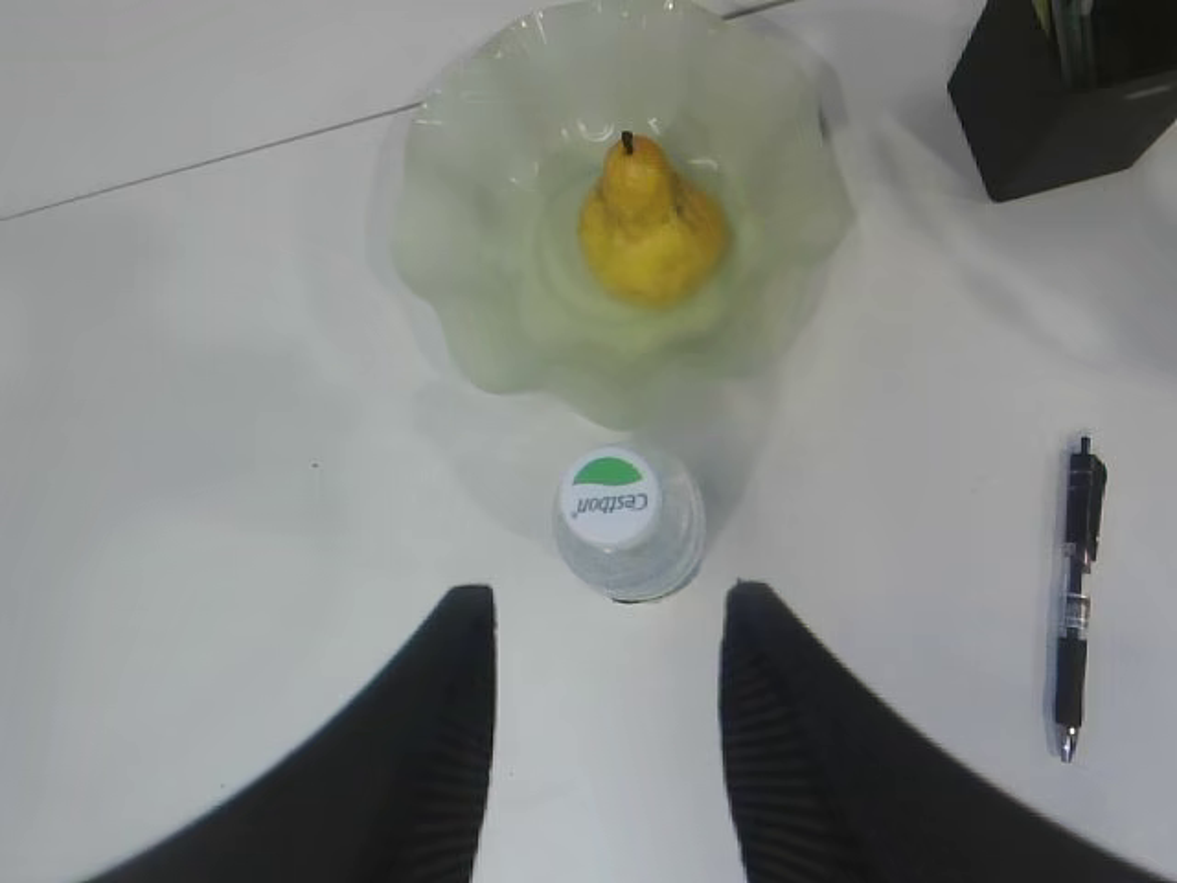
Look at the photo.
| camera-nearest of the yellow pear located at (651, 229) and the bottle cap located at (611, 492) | bottle cap |
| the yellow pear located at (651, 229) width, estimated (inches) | 3 |
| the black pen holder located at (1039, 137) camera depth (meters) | 0.41 |
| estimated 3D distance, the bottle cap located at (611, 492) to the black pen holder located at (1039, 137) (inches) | 11 |
